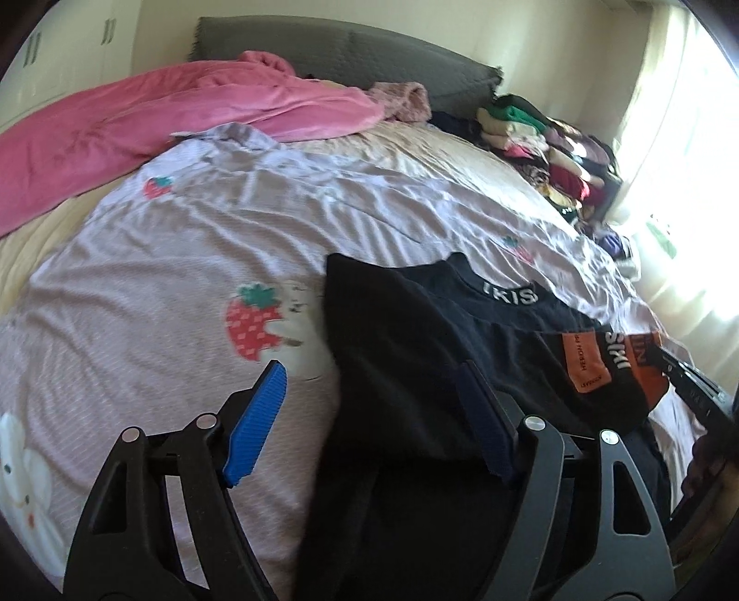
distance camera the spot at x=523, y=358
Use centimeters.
22.4 centimeters

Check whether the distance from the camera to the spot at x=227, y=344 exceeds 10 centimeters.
yes

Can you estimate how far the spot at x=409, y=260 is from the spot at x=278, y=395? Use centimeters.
23.4 centimeters

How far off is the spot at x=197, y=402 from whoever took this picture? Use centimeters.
14.5 centimeters

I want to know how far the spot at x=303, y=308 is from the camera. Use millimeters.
220 millimeters

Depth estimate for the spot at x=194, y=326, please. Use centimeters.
18.2 centimeters

